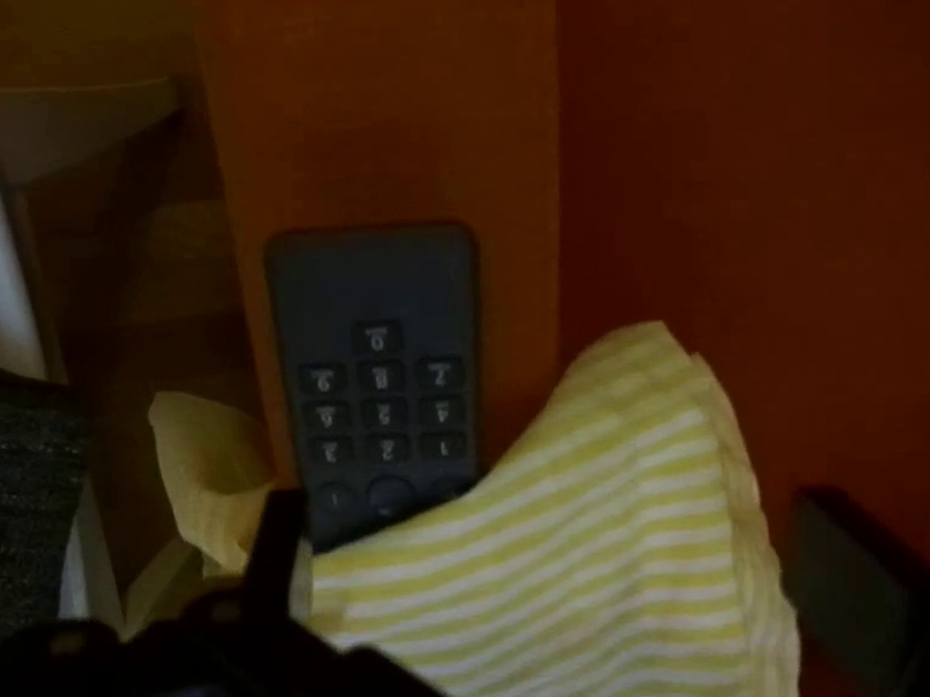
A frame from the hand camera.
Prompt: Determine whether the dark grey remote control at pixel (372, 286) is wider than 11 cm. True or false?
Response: false

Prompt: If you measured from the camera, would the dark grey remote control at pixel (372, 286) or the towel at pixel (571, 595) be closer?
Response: Measured from the camera, the closer of the dark grey remote control at pixel (372, 286) and the towel at pixel (571, 595) is the dark grey remote control.

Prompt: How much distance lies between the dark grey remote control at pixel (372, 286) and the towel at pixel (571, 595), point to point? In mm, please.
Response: Measured point to point, the dark grey remote control at pixel (372, 286) and the towel at pixel (571, 595) are 106 mm apart.

